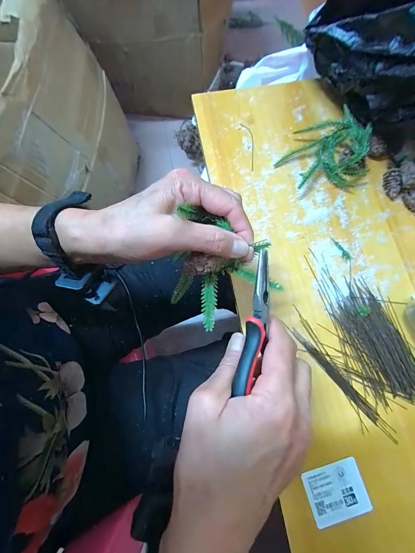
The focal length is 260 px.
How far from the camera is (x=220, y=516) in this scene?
135 mm

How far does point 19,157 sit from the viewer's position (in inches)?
19.30

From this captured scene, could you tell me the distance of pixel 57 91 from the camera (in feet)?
1.811

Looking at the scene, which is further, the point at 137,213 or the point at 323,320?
the point at 323,320

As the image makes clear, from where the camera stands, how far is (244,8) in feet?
3.944

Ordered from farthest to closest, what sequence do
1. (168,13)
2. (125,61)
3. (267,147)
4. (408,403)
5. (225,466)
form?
(125,61)
(168,13)
(267,147)
(408,403)
(225,466)

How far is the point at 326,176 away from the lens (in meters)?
0.359

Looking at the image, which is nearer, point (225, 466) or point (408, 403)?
point (225, 466)

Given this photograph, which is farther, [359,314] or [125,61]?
[125,61]

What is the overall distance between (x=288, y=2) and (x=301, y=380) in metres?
1.649

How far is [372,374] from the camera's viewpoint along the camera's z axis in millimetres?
298

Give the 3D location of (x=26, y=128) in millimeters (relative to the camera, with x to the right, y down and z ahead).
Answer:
(-340, -279, 497)

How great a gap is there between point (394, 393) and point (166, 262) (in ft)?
1.107

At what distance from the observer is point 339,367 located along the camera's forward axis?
0.984 feet

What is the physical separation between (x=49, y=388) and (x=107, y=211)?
0.195 metres

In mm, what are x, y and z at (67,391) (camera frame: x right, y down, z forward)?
(-162, 133, 307)

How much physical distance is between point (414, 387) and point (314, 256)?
0.180 meters

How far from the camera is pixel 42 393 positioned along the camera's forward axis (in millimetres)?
258

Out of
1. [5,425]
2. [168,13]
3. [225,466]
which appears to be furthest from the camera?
[168,13]

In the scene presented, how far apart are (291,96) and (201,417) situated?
0.450 m

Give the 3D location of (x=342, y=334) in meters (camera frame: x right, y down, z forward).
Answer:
(0.157, 0.067, 0.309)

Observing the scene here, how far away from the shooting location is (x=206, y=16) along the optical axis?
72.3 cm

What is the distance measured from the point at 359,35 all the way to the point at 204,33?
0.655 m
